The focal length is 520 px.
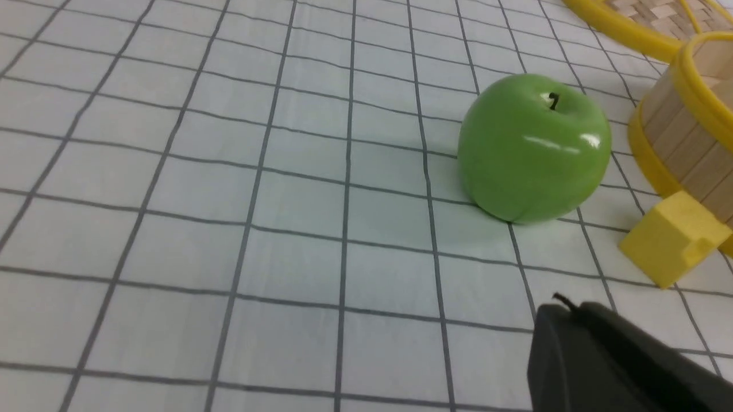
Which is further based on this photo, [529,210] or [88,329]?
[529,210]

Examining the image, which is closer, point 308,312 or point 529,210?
point 308,312

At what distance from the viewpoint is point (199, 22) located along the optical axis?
36.4cm

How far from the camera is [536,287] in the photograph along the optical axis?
10.59 inches

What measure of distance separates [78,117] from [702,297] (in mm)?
356

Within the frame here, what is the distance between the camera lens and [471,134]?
0.276 m

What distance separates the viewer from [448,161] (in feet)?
1.059

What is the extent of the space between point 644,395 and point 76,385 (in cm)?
18.4

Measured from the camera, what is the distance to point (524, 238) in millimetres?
291

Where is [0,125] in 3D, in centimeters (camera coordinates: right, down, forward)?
(-18.3, -4.0, 26.1)

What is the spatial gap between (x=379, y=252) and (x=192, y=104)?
143mm

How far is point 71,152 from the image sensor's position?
0.260 m

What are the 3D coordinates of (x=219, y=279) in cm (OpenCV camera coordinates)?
(-6.5, 3.2, 22.9)

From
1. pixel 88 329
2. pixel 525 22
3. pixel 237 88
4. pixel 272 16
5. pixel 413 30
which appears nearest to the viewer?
pixel 88 329

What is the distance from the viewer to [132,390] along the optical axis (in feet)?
0.623

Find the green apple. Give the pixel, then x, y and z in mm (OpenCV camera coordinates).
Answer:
[533,147], at (82, -29, 254)

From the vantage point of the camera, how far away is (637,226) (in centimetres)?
29.2

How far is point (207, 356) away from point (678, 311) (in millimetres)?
243
